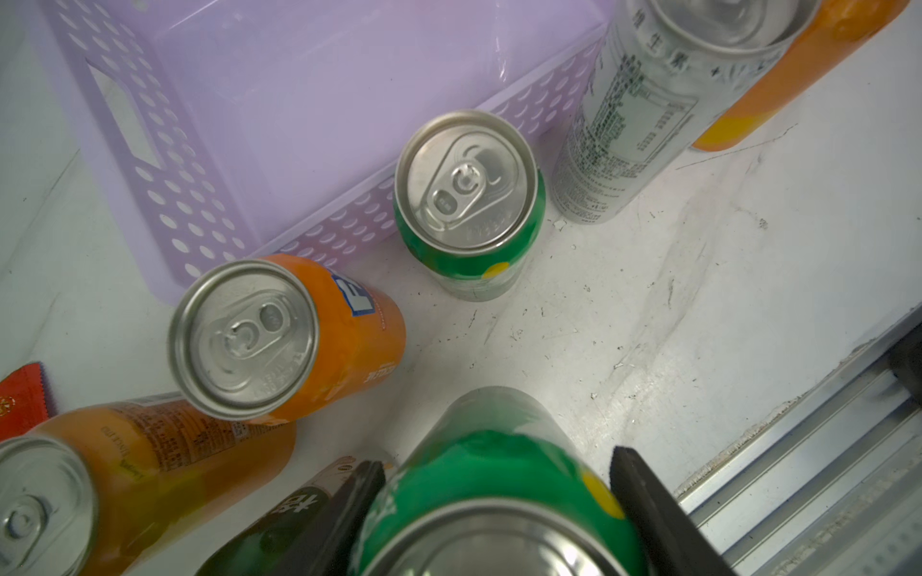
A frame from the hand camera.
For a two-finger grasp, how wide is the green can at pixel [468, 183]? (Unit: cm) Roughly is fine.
6 centimetres
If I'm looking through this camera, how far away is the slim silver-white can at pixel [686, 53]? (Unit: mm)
97 millimetres
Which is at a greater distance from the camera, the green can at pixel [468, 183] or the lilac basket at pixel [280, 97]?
the lilac basket
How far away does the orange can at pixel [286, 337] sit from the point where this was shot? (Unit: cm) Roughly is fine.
12 centimetres
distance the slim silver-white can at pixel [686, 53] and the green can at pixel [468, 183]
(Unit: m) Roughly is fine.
0.08 metres
